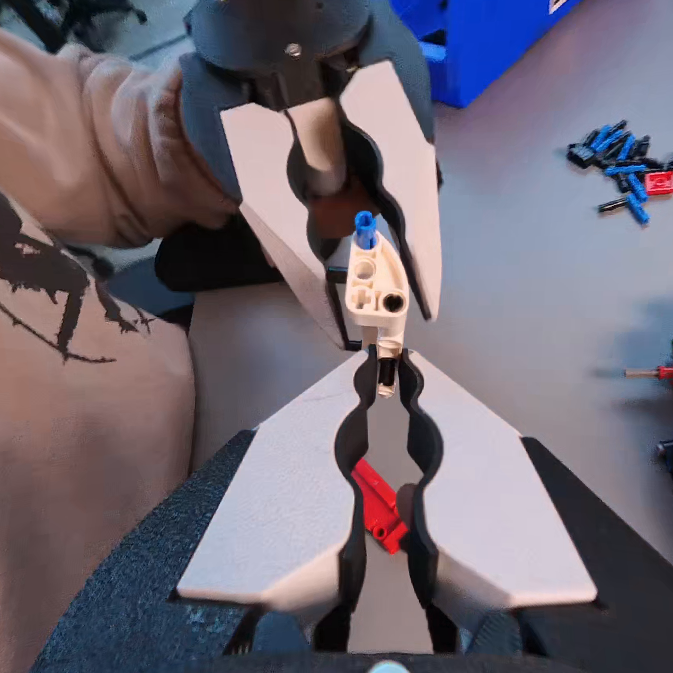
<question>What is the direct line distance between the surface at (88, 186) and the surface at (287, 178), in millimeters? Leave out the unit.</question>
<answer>279</answer>
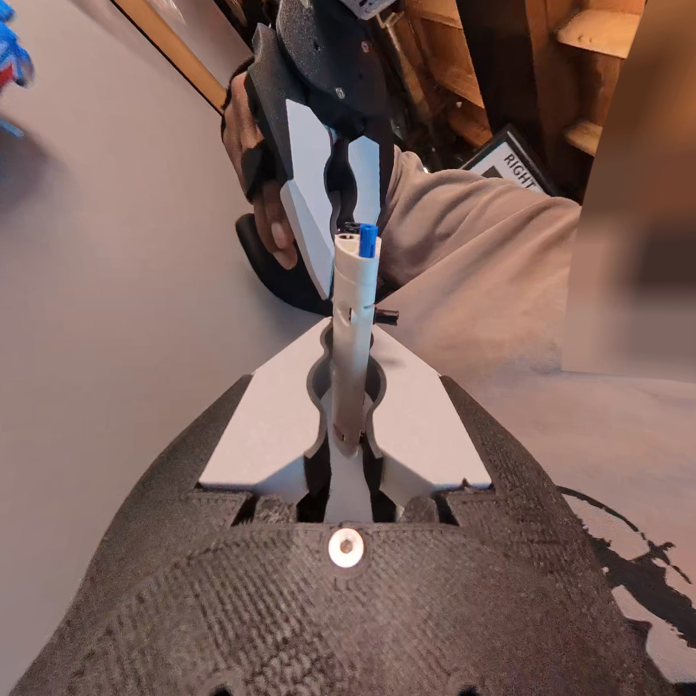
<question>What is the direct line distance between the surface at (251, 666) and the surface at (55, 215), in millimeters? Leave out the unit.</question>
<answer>223</answer>
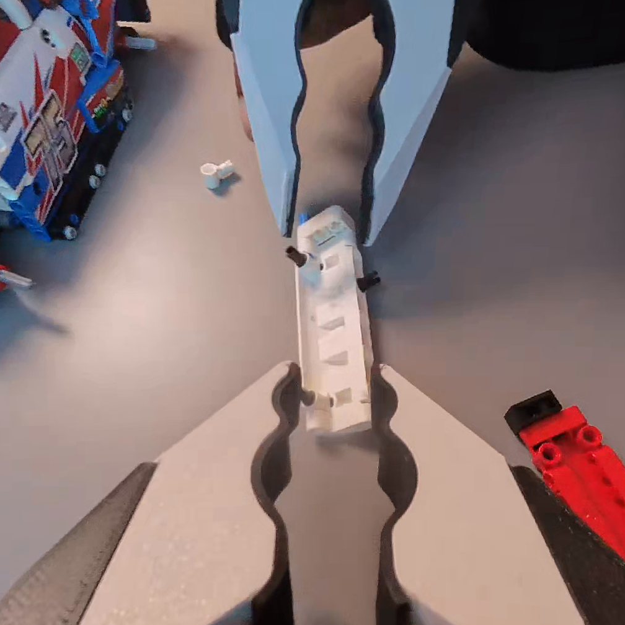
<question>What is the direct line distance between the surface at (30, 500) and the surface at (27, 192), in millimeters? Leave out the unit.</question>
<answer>130</answer>
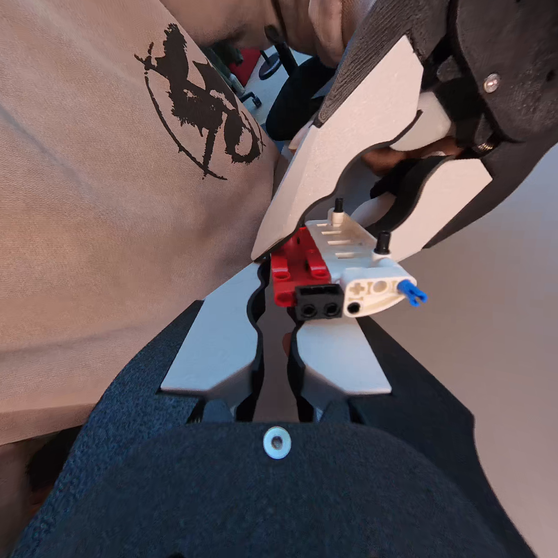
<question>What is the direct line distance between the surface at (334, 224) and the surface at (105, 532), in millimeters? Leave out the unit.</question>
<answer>132</answer>
